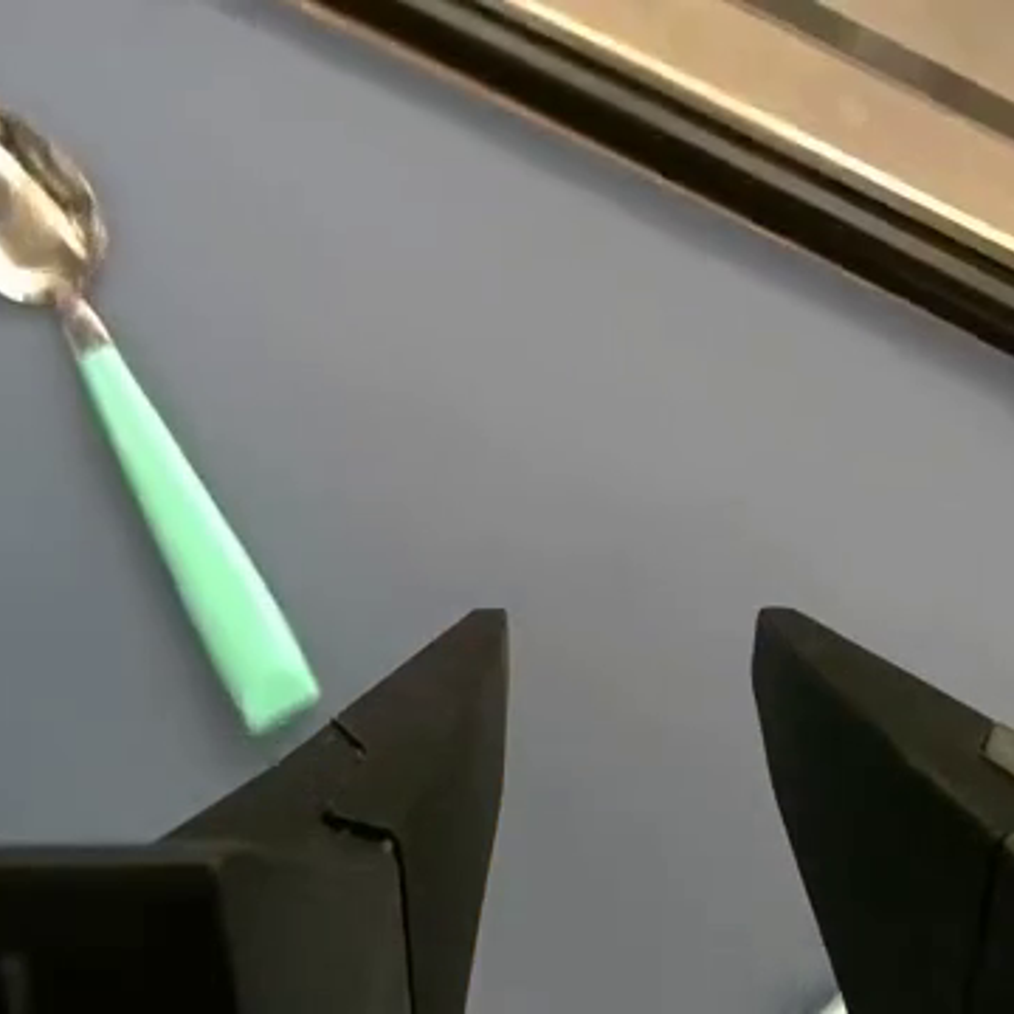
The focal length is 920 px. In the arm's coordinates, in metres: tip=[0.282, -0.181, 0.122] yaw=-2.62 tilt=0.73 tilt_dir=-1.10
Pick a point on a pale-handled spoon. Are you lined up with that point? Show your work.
Pale-handled spoon: at (12, 195)
Where the gripper would land if it went straight down: (589, 765)
Offset right in the picture ≈ -0.161 m
Offset up in the picture ≈ 0.148 m
Picture right, in the arm's axes = (cos(yaw), sin(yaw)) = (cos(-2.62), sin(-2.62)) = (-0.867, -0.498)
Picture up, in the arm's axes = (-sin(yaw), cos(yaw)) = (0.498, -0.867)
Move = offset right · picture right + offset up · picture up = -0.161 · (-0.867, -0.498) + 0.148 · (0.498, -0.867) = (0.213, -0.048) m
New position = tip + move = (0.282, -0.181) + (0.213, -0.048) = (0.495, -0.229) m
Distance to move = √(0.213² + (-0.048)²) = 0.218 m
Lined up (within 0.02 m)? 0.218 ≥ 0.02, so no
